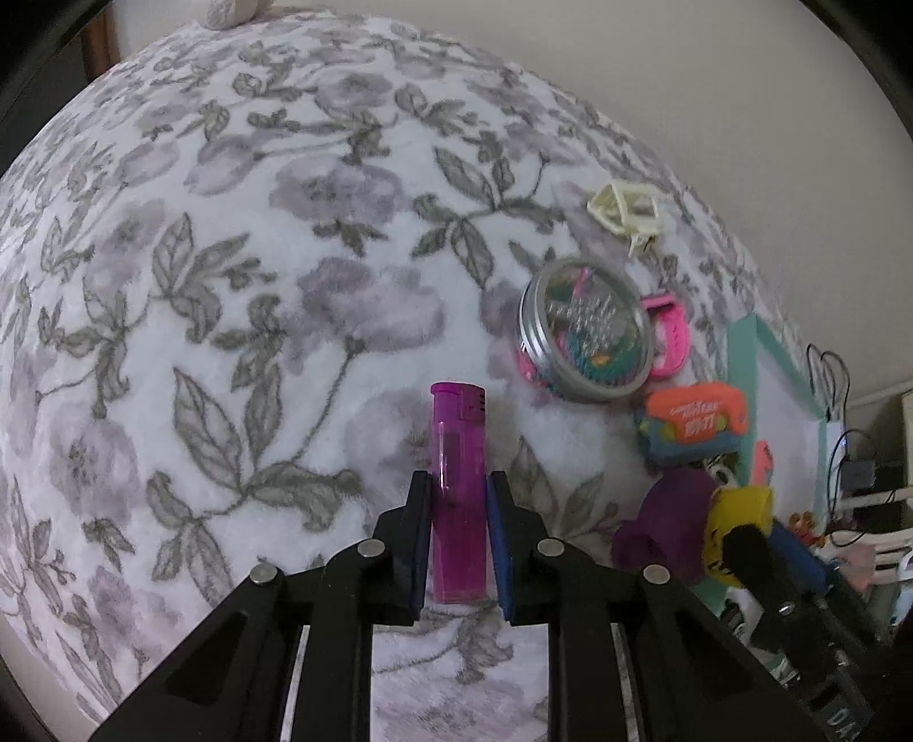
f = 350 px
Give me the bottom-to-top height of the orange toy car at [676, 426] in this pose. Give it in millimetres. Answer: about 40 mm
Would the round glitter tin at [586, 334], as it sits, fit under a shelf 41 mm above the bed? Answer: yes
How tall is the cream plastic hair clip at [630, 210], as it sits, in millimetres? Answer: about 28 mm
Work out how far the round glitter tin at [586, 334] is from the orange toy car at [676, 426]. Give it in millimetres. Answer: about 71 mm
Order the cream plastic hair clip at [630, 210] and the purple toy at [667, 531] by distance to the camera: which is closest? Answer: the purple toy
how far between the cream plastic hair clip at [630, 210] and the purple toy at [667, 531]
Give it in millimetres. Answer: about 192 mm
